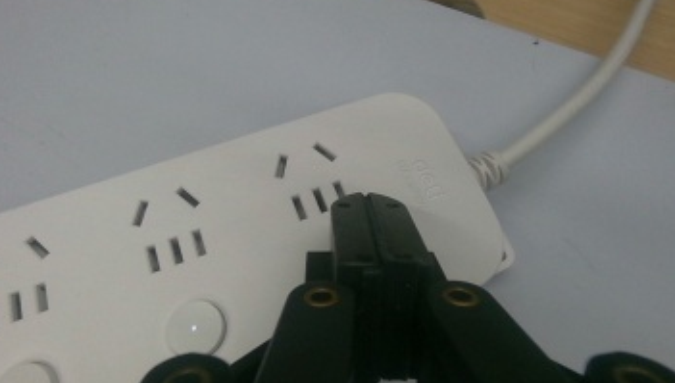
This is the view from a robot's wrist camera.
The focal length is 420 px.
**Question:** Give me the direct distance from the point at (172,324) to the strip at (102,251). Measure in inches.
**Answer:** about 1.2 inches

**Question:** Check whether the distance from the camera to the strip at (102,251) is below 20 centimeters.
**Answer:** yes

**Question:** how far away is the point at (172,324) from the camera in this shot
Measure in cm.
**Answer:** about 10.7 centimeters

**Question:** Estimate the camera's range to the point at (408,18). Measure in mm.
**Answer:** about 200 millimeters

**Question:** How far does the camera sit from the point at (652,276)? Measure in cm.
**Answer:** about 15.4 centimeters

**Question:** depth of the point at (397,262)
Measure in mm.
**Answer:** about 74 millimeters

